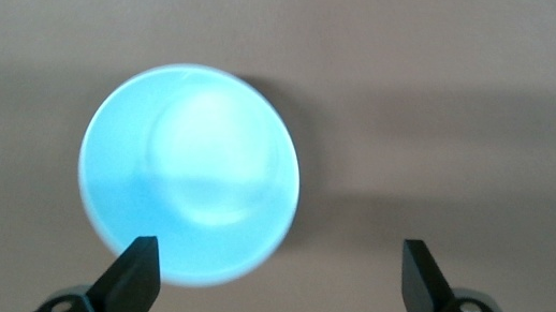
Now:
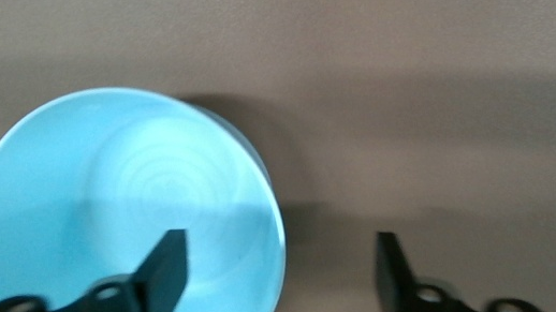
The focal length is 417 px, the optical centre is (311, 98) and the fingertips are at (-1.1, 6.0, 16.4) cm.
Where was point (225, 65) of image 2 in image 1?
[255, 54]
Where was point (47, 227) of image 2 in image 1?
[127, 184]
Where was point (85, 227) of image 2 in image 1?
[150, 184]
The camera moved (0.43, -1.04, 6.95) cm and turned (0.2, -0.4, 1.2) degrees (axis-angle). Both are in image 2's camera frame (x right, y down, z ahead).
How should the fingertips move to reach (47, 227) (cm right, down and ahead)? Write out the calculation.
In image 1: (127, 184)
Lens distortion: small
With the camera's turn undone = (127, 184) rotated by (-0.2, 0.4, -1.2) degrees = (132, 189)
Parallax in x = 132 - 47 = 85 px
Pixels from centre = 132 - 311 = -179 px
Depth = (focal length * move right - pixels from centre * move ahead) / parallax = (417 * 0.43 - (-179) * 6.95) / 85 = (179.31 - (-1244.05)) / 85 = 1423.36 / 85 = 16.7 cm
Right of the camera ≈ -10.7 cm
Down from the camera ≈ 5.3 cm
From the fingertips = (right, down, depth) - fingertips = (-10.7, 5.3, 16.7) - (-1.1, 6.0, 16.4) = (-9.6, -0.7, 0.3) cm
If I closed now, would that point be between the fingertips? no
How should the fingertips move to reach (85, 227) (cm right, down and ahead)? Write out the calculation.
In image 1: (150, 184)
Lens distortion: small
With the camera's turn undone = (150, 184) rotated by (-0.2, 0.4, -1.2) degrees = (155, 189)
Parallax in x = 155 - 85 = 70 px
Pixels from centre = 155 - 311 = -156 px
Depth = (focal length * move right - pixels from centre * move ahead) / parallax = (417 * 0.43 - (-156) * 6.95) / 70 = (179.31 - (-1084.2)) / 70 = 1263.51 / 70 = 18.1 cm
Right of the camera ≈ -10.0 cm
Down from the camera ≈ 5.7 cm
From the fingertips = (right, down, depth) - fingertips = (-10.0, 5.7, 18.1) - (-1.1, 6.0, 16.4) = (-8.9, -0.3, 1.7) cm
If I closed now, would that point be between the fingertips? no
